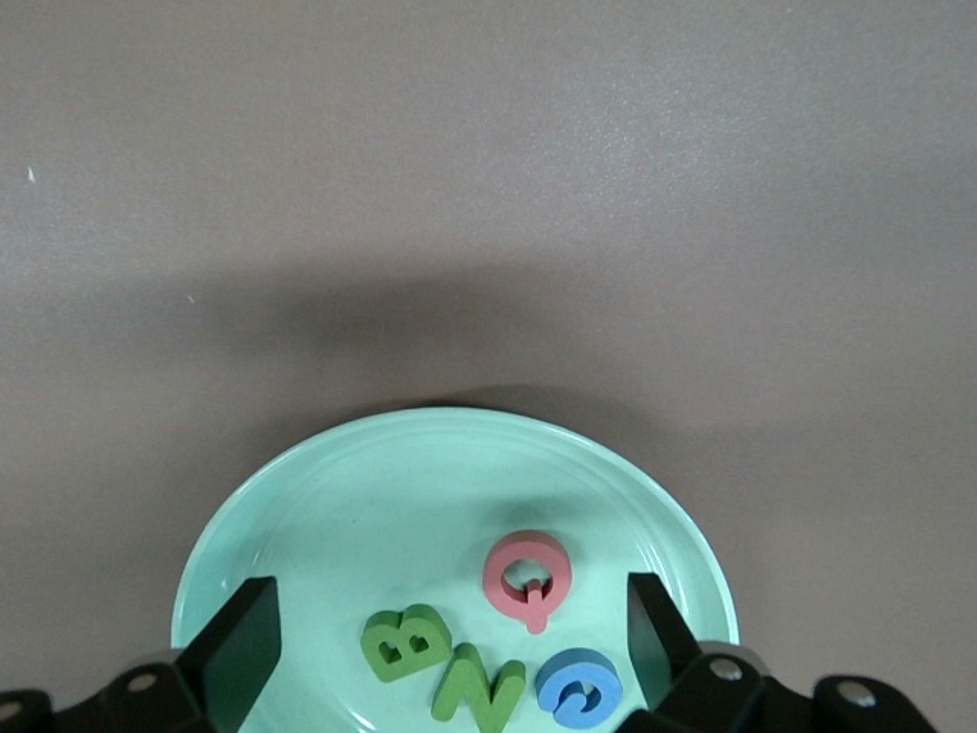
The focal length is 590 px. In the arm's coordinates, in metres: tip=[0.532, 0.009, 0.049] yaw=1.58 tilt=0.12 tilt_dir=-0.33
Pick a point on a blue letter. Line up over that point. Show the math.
Blue letter: pixel (577, 687)
Where the gripper would land: (465, 503)
Error right in the picture ~ 0.042 m
Error up in the picture ~ -0.077 m
Picture right, in the arm's axes = (cos(yaw), sin(yaw)) = (cos(1.58), sin(1.58)) = (-0.009, 1.000)
Picture up, in the arm's axes = (-sin(yaw), cos(yaw)) = (-1.000, -0.009)
Move = error right * picture right + error up * picture up = 0.042 * (-0.009, 1.000) + (-0.077) * (-1.000, -0.009) = (0.077, 0.043) m
Goal = tip + move = (0.532, 0.009) + (0.077, 0.043) = (0.609, 0.052) m
Length of the move = sqrt(0.077**2 + 0.043**2) = 0.088 m
Lined up to begin with (within 0.02 m)? 0.088 >= 0.02, so no
